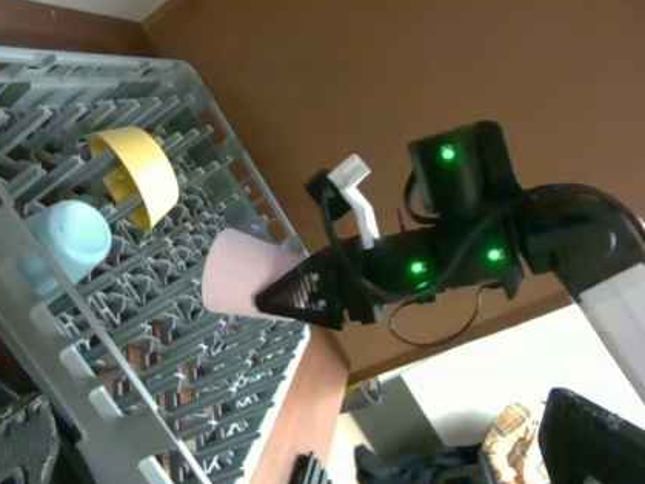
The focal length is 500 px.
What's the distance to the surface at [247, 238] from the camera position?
43.9 cm
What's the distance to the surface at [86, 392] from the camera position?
38.3 cm
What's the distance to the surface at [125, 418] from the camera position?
38.3 cm
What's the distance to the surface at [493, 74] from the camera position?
82.3 cm
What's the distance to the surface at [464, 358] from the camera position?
239.7 cm
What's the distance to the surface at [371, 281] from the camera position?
40.5 cm
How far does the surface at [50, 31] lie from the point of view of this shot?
66.7 cm
